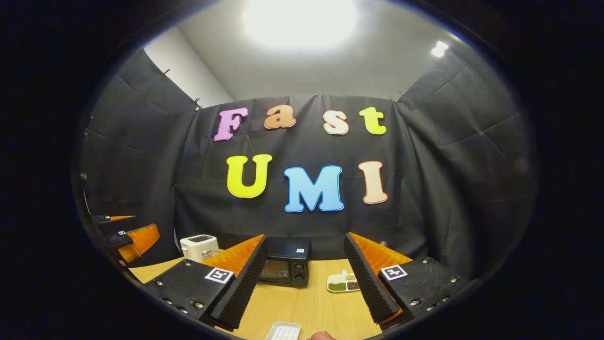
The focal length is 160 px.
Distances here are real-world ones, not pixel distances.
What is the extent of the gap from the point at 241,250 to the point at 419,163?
111.5 cm

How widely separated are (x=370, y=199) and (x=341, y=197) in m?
0.177

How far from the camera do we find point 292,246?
0.570 m

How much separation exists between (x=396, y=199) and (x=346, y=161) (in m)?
0.426

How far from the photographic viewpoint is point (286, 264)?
454mm

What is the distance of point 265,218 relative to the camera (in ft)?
2.725

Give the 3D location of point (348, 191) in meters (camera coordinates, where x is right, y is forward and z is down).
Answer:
(0.255, 0.846, 0.122)

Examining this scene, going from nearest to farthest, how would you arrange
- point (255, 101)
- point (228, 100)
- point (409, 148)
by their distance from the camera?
point (409, 148) → point (255, 101) → point (228, 100)

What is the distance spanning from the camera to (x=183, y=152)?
37.03 inches

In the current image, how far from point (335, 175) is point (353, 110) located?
64.1 centimetres

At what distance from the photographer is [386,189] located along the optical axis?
83.3 cm

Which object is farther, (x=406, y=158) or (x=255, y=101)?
(x=255, y=101)

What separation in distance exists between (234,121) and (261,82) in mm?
1523

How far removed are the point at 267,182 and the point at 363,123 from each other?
2.707 feet

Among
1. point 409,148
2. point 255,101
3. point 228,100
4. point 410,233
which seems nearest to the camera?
point 410,233

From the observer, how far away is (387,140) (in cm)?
95.2

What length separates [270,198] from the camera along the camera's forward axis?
2.837ft

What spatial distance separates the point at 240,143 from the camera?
98.6 centimetres

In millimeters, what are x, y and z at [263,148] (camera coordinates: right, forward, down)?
(-264, 960, -181)

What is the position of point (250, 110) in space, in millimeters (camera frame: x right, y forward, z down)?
(-433, 1080, -575)

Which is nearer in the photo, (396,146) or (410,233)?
(410,233)

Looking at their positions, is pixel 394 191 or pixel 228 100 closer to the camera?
pixel 394 191

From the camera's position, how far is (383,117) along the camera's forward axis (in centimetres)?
102.9
